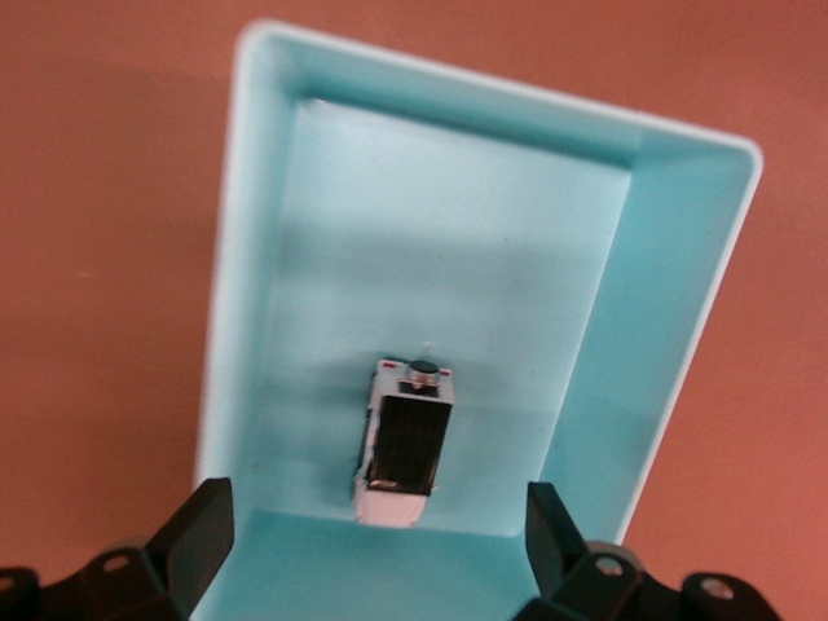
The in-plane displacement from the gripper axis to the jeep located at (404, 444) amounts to 0.4 centimetres right and 3.9 centimetres down.
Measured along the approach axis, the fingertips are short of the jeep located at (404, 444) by 14.3 centimetres.
